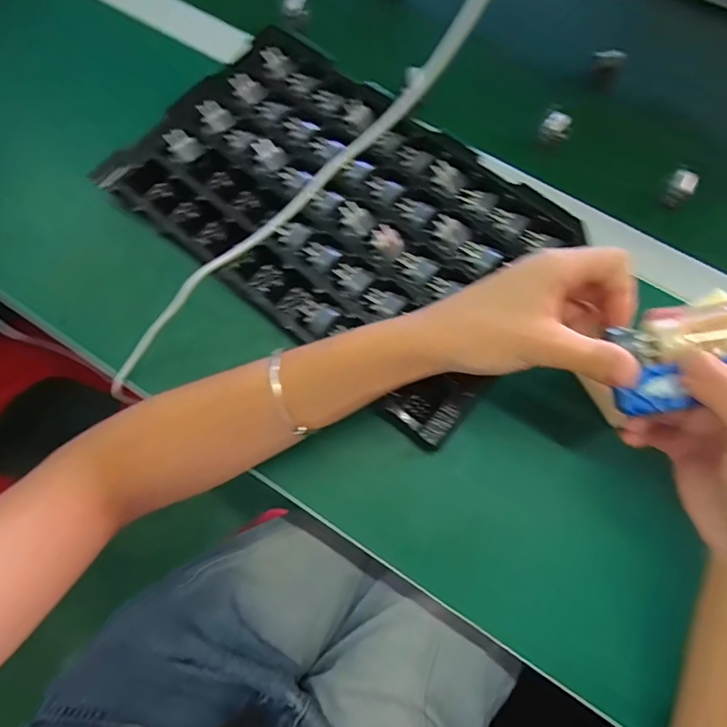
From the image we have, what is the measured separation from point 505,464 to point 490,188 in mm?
221

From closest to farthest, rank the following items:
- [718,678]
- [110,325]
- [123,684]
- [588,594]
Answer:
[718,678]
[588,594]
[123,684]
[110,325]

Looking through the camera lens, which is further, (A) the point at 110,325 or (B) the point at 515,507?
(A) the point at 110,325

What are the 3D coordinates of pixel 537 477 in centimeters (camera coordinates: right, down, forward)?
(13.0, 8.5, 35.8)

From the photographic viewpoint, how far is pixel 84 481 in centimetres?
27.7

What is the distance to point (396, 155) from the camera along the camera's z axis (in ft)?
1.332

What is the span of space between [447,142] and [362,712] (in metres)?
0.480

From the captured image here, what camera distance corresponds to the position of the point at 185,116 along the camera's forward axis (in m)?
0.412

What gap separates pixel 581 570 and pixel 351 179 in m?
0.346

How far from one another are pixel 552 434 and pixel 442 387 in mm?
89

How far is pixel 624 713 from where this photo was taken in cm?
31.2

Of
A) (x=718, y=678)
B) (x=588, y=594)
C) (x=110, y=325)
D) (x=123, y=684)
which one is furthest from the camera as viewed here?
(x=110, y=325)

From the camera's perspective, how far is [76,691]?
1.237ft

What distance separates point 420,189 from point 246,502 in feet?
2.117

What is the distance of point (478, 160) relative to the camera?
0.395 metres

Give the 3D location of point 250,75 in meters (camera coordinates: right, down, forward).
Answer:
(-0.100, -0.255, 0.424)

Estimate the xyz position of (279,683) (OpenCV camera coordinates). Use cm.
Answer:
(-6.7, 25.7, 38.3)

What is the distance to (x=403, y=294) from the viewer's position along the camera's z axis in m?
0.368

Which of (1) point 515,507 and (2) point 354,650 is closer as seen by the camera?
(1) point 515,507

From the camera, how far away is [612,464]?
335 millimetres

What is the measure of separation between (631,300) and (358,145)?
178 millimetres

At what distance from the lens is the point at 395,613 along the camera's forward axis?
41.4cm
